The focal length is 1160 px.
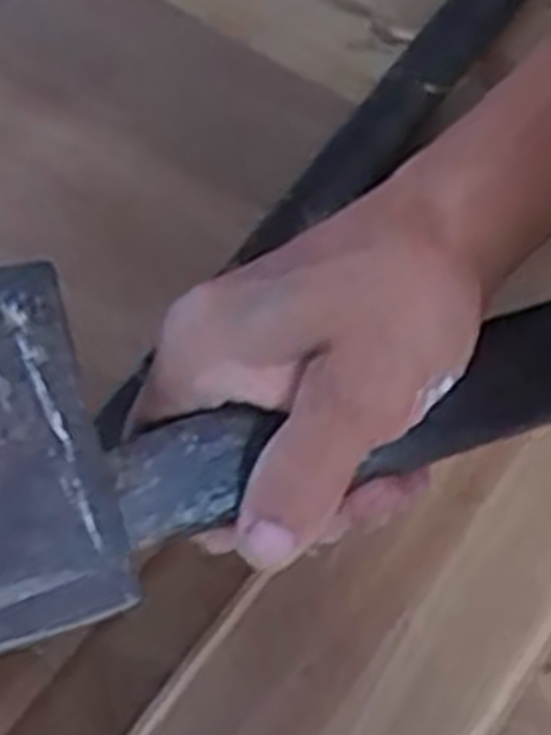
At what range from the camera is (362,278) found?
1.085 ft

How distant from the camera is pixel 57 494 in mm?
338

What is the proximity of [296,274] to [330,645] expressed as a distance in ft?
0.60

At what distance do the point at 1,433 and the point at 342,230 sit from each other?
11.6 centimetres

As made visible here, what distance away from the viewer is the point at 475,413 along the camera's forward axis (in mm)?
374

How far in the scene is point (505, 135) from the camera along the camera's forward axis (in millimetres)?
354

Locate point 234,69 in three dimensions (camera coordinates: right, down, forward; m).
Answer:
(-0.020, -0.150, 0.614)

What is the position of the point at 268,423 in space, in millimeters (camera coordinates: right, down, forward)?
(-2, 17, 355)

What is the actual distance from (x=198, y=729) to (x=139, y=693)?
1.17 inches

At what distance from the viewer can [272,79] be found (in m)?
0.61

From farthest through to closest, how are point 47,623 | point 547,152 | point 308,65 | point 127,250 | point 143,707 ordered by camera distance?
point 308,65, point 127,250, point 143,707, point 547,152, point 47,623

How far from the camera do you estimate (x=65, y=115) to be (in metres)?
0.60

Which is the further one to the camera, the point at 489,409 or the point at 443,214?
the point at 489,409

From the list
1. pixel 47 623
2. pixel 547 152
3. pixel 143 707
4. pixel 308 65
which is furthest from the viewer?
pixel 308 65

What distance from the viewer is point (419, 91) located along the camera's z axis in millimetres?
586

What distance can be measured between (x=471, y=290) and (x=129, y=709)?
22.8cm

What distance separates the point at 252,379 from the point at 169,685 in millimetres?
168

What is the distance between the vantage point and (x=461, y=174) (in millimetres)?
348

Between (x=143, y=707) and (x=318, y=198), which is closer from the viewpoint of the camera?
(x=143, y=707)

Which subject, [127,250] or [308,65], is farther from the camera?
[308,65]

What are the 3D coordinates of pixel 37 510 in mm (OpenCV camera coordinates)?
(-69, 41, 336)

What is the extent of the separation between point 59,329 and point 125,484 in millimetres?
51

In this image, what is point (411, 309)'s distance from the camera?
1.084ft
